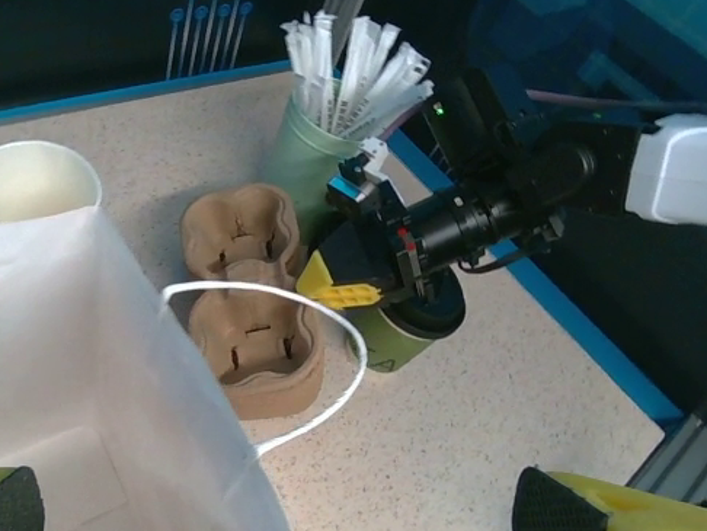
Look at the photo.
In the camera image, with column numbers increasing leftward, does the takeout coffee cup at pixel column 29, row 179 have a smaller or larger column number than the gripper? larger
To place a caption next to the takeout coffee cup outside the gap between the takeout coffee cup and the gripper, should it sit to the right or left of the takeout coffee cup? left
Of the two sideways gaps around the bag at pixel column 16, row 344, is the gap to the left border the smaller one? yes
